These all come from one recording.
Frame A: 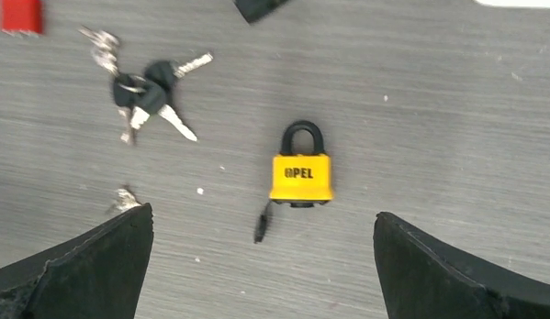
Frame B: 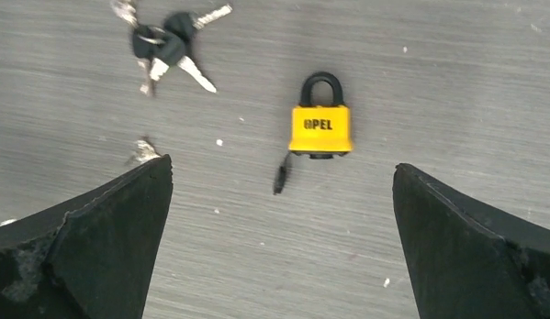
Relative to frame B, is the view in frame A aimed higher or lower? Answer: higher
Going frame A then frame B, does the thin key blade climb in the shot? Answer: yes
